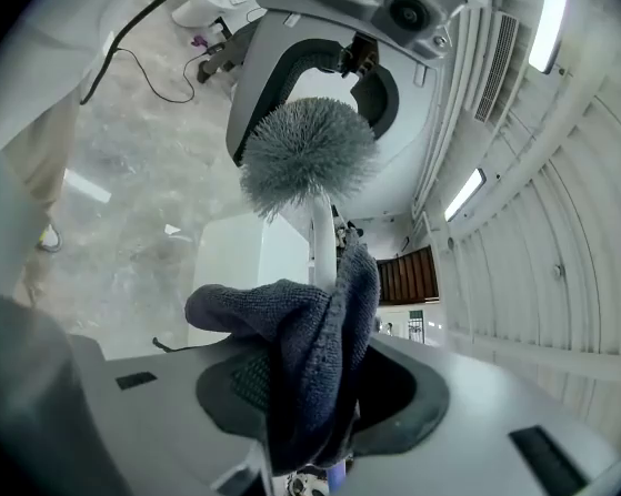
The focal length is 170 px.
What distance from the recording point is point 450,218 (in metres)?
2.087

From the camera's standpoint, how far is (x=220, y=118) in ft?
4.084

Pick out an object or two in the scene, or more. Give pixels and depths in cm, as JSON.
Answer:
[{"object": "toilet brush", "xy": [308, 160], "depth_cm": 7.4}, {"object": "dark blue cloth", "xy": [300, 344], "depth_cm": 6.7}]

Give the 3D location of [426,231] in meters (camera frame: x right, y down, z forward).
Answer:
(2.600, -0.378, 3.288)

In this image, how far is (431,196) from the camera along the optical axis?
291.2 centimetres

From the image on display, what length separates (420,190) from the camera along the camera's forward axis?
10.376 feet

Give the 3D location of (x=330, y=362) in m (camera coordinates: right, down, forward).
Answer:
(0.008, 0.049, 0.064)

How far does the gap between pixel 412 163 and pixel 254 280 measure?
347.2cm

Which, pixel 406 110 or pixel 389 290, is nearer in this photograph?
pixel 406 110

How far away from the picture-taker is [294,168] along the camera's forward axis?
0.076 metres

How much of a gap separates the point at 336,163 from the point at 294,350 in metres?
0.087

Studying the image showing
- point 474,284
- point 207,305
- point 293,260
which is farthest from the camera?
point 474,284

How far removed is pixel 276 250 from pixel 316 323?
1.051 meters

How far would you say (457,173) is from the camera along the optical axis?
1944 mm

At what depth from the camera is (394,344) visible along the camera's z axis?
73 mm

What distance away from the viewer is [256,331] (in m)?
0.079

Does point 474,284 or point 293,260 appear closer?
point 293,260

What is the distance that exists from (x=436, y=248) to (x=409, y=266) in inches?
36.30
